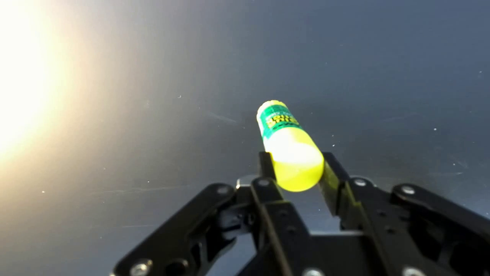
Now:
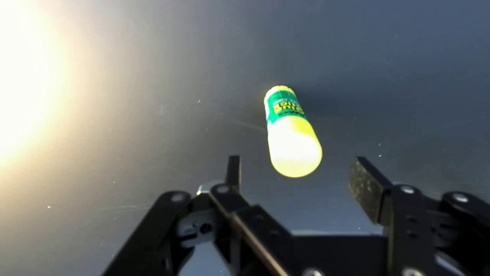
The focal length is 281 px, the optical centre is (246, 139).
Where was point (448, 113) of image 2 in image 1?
[387, 109]
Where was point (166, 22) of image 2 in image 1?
[153, 29]
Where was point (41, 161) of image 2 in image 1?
[38, 149]
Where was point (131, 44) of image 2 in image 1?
[122, 47]
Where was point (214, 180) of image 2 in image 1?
[193, 167]
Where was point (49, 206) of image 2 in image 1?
[43, 191]
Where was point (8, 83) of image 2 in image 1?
[12, 79]
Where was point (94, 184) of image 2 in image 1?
[86, 170]
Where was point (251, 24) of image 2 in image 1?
[224, 33]
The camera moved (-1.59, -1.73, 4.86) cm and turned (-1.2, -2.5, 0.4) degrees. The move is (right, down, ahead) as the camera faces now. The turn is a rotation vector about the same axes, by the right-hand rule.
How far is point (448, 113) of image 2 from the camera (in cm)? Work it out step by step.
In image 1: (387, 109)
Lens distortion: small
With the camera's turn undone = (387, 109) rotated by (1.2, 2.5, -0.4) degrees = (403, 101)
Disparity in x = 403 − 448 = -45 px
Pixels from centre = 403 − 246 = 157 px
Depth = (focal length × move right − pixels from centre × move ahead) ÷ disparity = (281 × (-1.59) − 157 × 4.86) ÷ (-45) = (-446.79 − 763.02) ÷ (-45) = -1209.81 ÷ (-45) = 26.9 cm
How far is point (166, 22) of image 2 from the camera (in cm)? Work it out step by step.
In image 1: (153, 29)
Lens distortion: small
With the camera's turn undone = (153, 29) rotated by (1.2, 2.5, -0.4) degrees = (165, 24)
Disparity in y = 24 − 22 = 2 px, too small to triangulate
Depth by eye ≈ 24.4 cm
